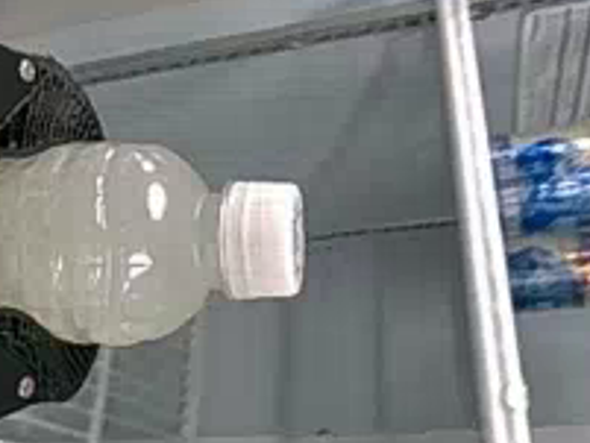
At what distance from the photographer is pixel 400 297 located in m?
0.629

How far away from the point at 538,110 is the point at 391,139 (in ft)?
0.356

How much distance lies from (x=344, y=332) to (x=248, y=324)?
102mm

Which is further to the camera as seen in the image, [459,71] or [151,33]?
[151,33]

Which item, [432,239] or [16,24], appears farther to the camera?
[432,239]

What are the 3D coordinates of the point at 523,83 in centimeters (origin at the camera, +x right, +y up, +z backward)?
(15.6, 9.4, -43.1)

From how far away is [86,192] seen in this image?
0.487 ft

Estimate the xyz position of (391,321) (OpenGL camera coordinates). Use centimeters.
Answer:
(9.5, -9.8, -62.3)

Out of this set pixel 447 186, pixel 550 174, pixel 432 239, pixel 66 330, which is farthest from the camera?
pixel 432 239

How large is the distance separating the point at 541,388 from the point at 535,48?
0.317 meters

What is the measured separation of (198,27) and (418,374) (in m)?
0.376

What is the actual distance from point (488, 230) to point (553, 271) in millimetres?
186

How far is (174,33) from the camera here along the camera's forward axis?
0.395 metres

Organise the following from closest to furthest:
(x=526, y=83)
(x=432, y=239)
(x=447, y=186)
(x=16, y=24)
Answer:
(x=16, y=24)
(x=526, y=83)
(x=447, y=186)
(x=432, y=239)

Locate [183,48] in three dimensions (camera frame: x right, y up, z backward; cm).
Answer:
(-7.0, 10.9, -40.5)

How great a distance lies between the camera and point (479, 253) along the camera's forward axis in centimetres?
26.0

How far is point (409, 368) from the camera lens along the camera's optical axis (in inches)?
23.67

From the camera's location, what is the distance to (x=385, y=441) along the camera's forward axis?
1.840 ft

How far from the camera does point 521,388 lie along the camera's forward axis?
233 mm

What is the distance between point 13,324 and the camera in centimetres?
15.4

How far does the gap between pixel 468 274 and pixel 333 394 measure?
382 millimetres

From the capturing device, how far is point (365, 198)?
0.576 m

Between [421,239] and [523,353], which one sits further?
[421,239]
